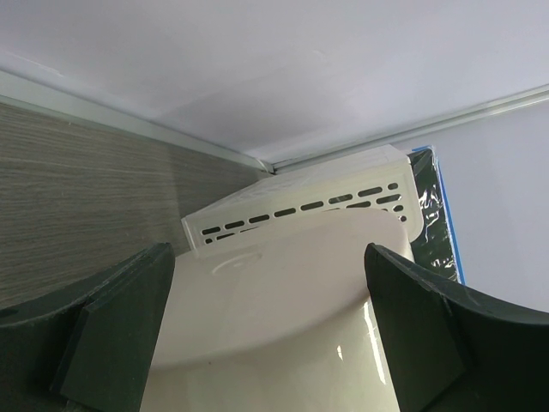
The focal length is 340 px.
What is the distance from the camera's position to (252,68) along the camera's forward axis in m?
0.366

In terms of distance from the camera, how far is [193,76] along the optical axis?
35.4cm

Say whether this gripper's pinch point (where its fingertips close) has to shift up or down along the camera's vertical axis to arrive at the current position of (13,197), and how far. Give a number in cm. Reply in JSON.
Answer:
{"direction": "up", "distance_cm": 2.5}

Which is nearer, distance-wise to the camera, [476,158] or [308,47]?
[308,47]

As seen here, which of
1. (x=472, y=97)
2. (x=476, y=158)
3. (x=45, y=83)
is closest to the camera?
(x=45, y=83)

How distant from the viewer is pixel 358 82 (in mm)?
468

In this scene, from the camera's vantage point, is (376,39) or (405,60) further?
(405,60)

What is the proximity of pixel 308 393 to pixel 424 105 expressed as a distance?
0.653 m

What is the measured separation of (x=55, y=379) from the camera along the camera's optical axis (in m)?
0.069

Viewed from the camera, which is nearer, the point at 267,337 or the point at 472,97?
the point at 267,337

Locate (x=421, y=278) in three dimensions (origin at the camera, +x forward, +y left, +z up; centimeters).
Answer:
(9.8, -4.3, -2.1)

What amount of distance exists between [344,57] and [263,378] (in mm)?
356

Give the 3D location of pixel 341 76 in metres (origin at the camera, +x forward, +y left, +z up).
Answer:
(0.437, -0.086, 0.170)

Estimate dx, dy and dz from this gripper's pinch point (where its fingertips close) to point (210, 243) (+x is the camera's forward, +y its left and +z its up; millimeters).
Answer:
(263, 76, -25)

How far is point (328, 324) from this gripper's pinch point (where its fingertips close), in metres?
0.040

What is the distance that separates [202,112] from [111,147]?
0.149 metres

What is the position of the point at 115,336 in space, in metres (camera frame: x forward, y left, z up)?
(0.095, 0.045, -0.036)

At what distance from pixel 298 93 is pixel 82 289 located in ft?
1.381

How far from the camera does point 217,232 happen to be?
41.2 centimetres

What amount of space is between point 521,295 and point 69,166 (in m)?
0.881

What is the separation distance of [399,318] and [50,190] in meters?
0.270

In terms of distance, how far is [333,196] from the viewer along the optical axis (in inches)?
14.50

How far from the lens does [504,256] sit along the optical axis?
2.462 ft

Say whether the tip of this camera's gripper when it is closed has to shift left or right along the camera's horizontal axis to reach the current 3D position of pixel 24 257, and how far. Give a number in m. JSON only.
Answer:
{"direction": "left", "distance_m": 0.170}

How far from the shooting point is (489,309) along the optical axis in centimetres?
7.3

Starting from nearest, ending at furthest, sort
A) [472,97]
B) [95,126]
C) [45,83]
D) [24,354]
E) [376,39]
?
[24,354], [45,83], [95,126], [376,39], [472,97]

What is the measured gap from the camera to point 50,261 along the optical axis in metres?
0.247
